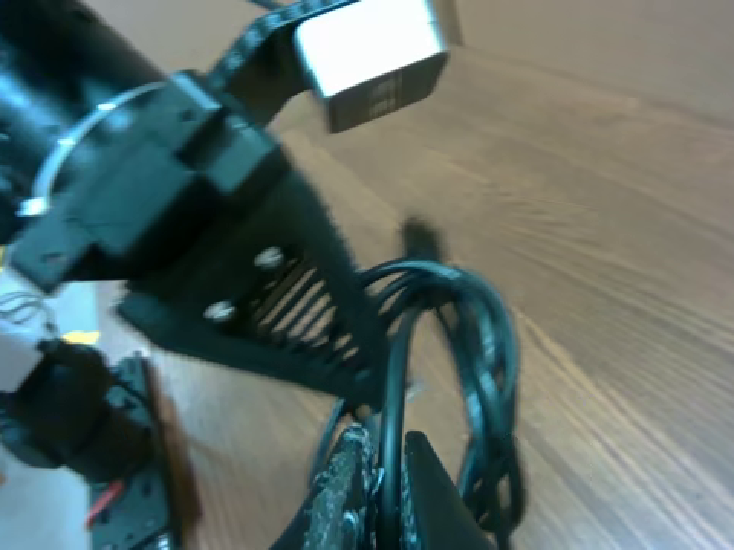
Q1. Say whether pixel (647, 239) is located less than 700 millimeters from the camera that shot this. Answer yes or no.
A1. yes

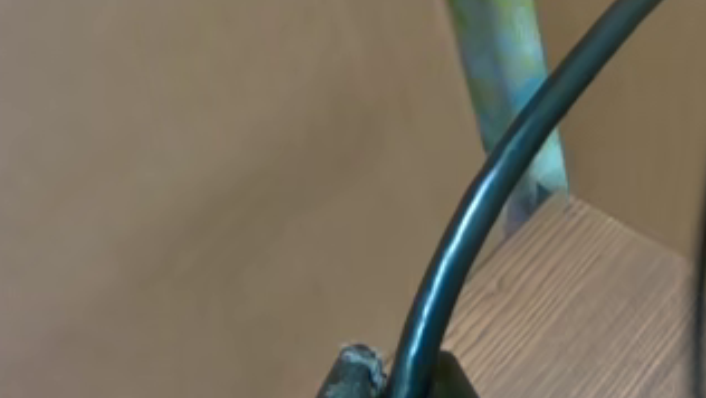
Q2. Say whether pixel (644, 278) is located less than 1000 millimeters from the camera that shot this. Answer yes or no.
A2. yes

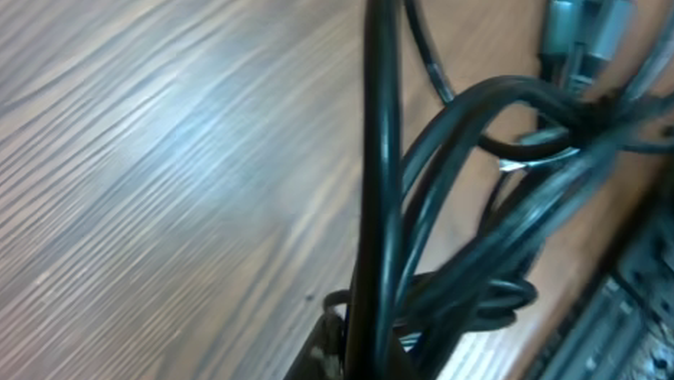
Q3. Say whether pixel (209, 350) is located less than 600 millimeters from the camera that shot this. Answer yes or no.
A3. yes

